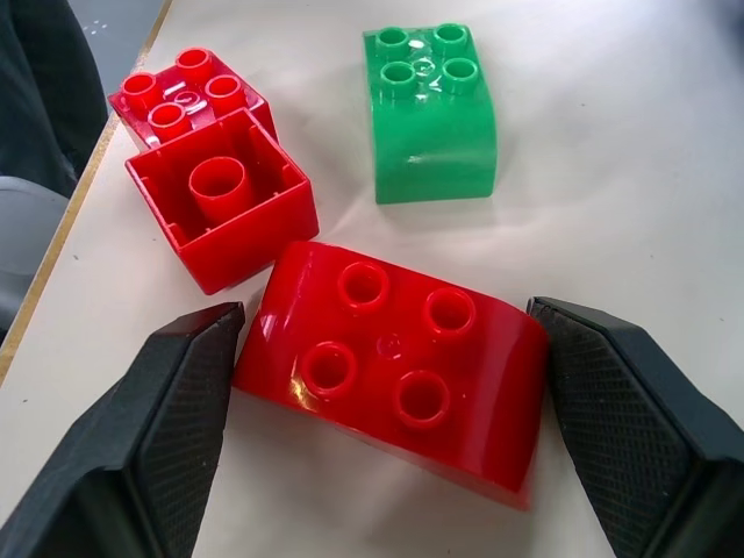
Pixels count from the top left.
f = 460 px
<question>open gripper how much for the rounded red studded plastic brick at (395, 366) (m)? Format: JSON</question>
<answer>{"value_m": 0.029}</answer>
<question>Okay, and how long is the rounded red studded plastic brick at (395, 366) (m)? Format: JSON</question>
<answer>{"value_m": 0.055}</answer>
